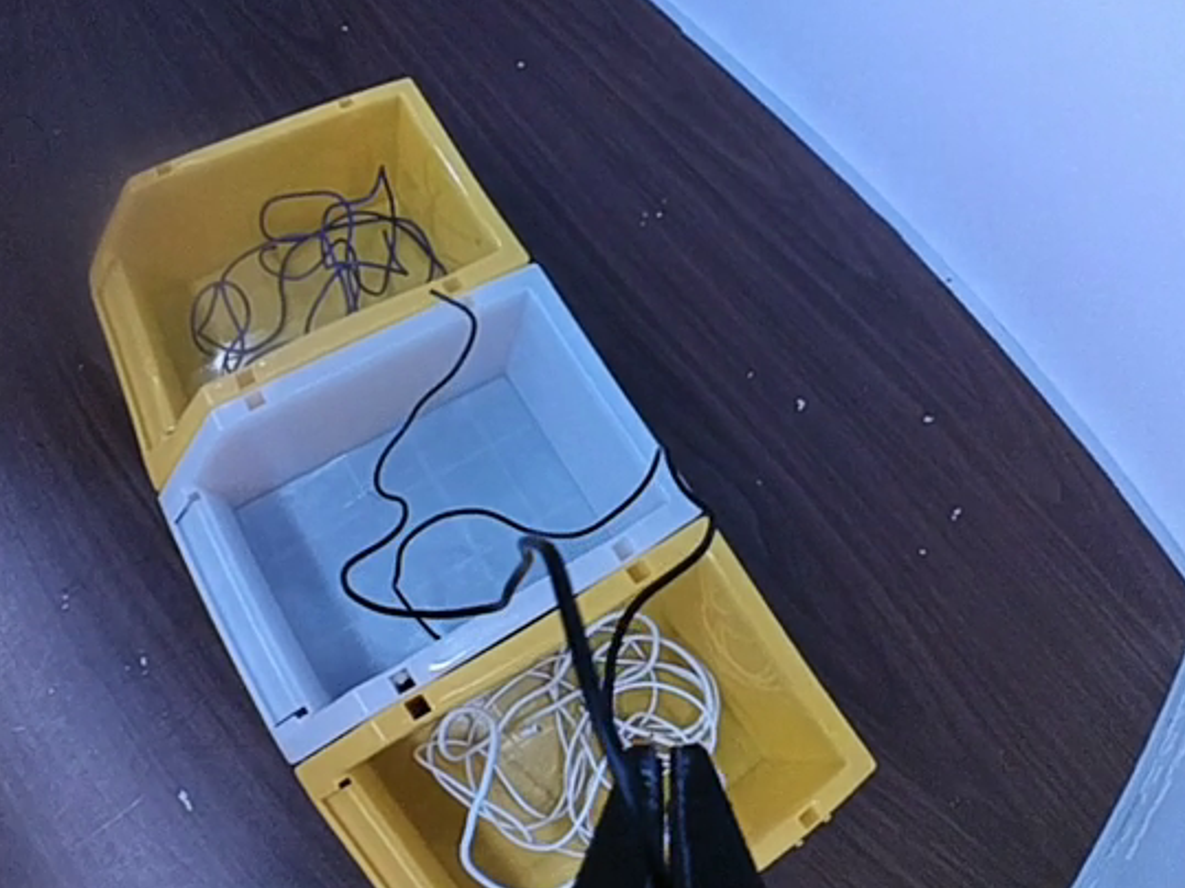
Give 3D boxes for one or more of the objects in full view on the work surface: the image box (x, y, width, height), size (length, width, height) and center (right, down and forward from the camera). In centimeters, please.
- yellow plastic bin: [90, 79, 438, 409]; [17.4, 12.0, 7.8]; [-13.8, -6.9, 31.0] cm

